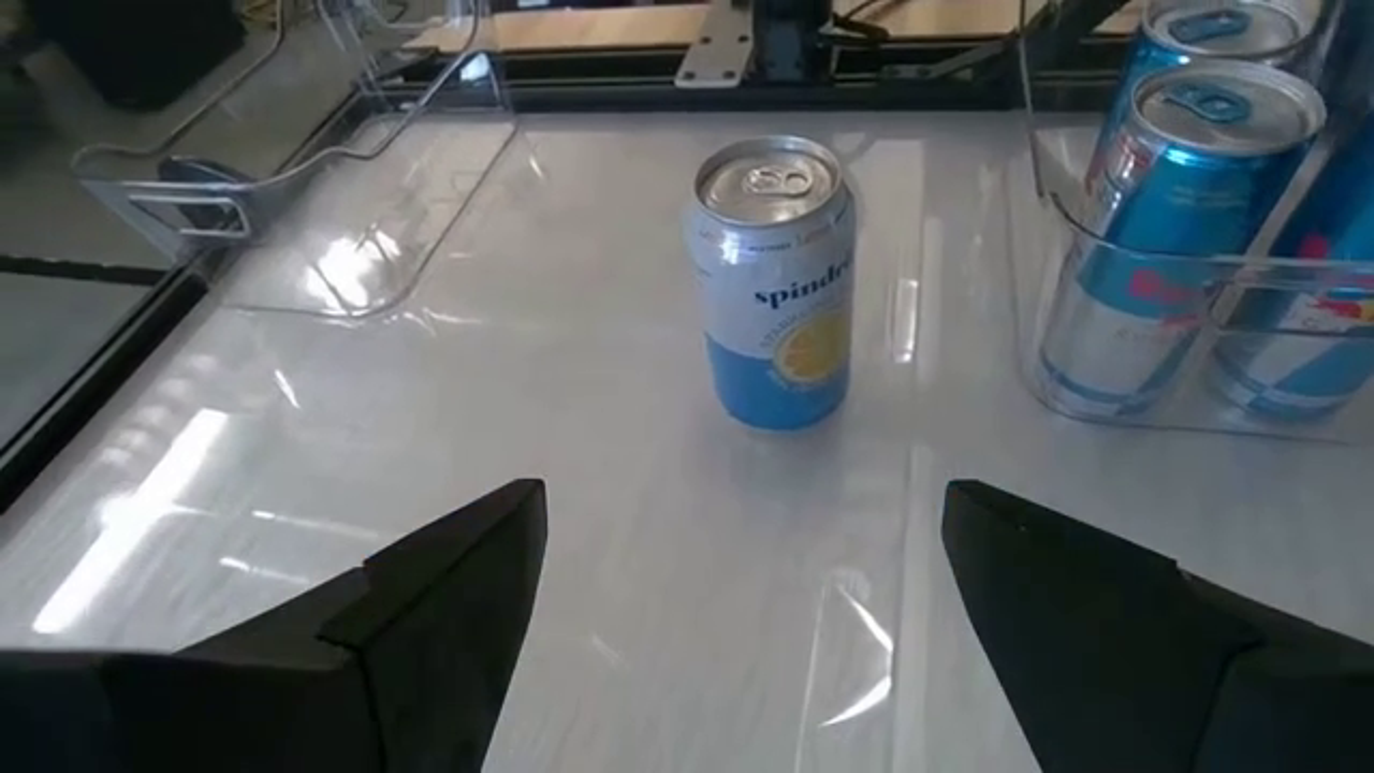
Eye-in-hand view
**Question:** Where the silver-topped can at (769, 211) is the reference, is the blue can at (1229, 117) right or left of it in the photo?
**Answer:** right

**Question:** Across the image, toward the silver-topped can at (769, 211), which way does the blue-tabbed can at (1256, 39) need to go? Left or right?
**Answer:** left

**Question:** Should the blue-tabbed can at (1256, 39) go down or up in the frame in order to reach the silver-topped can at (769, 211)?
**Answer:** down

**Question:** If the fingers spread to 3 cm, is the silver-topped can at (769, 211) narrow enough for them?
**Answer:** no

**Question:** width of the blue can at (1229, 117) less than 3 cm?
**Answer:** no

